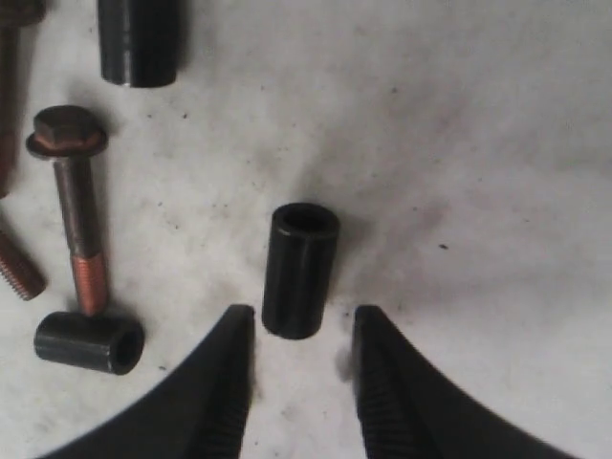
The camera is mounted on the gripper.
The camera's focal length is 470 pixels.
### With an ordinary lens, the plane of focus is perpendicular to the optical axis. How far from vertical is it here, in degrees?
58°

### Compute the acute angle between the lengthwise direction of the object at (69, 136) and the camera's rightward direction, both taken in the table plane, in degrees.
76°

